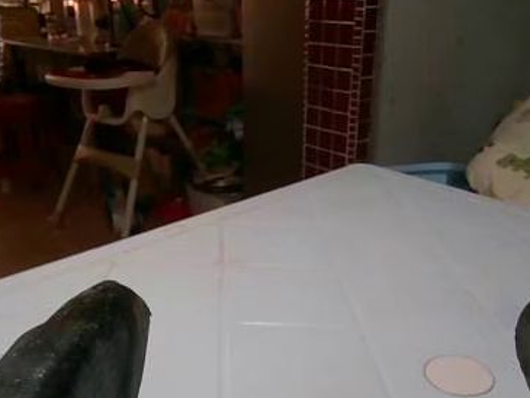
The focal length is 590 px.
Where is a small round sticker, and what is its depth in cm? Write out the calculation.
Pixel: (459, 376)
Edge pixels: (424, 376), (494, 376)
Apparent size = 494 - 424 = 70 px
Real size ~ 5.0 cm
Distance = focal length * real size / apparent size = 590 * 5.0 / 70 = 42.1 cm
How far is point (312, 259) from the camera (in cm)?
59.9
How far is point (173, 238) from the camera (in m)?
0.644
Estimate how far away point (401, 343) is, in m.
0.458
